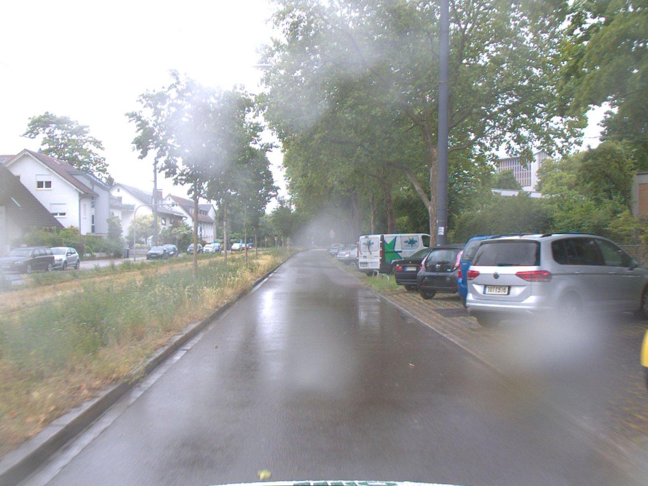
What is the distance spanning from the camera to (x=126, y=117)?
1686 cm

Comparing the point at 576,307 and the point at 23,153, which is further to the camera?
the point at 23,153

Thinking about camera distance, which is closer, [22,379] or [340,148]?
[22,379]

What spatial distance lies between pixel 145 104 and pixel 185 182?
8.33ft

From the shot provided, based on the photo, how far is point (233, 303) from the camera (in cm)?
1587

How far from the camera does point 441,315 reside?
14058 millimetres

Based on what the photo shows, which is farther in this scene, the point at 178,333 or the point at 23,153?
the point at 23,153

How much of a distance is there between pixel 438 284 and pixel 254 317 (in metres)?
5.82

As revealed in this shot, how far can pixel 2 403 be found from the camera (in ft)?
18.0

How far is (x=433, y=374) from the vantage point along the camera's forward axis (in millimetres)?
7825

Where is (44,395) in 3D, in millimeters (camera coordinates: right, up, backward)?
(-2482, -1292, -5771)

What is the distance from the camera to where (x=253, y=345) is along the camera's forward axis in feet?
32.4

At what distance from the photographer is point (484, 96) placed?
2702cm

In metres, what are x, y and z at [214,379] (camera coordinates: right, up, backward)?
(-1.23, -1.46, -7.32)

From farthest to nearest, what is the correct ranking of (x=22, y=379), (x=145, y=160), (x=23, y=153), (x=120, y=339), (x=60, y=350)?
(x=23, y=153) > (x=145, y=160) > (x=120, y=339) > (x=60, y=350) > (x=22, y=379)

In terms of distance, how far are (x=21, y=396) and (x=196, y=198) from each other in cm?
1183

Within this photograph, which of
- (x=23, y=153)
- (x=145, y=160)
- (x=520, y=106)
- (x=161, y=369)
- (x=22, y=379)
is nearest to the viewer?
(x=22, y=379)

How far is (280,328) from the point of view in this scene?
469 inches

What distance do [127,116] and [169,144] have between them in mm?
1241

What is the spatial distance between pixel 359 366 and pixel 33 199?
210 feet

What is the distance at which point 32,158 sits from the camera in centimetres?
7113

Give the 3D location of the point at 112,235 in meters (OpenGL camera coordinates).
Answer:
(-22.19, 0.80, -68.20)

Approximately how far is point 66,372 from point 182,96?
11.8 m
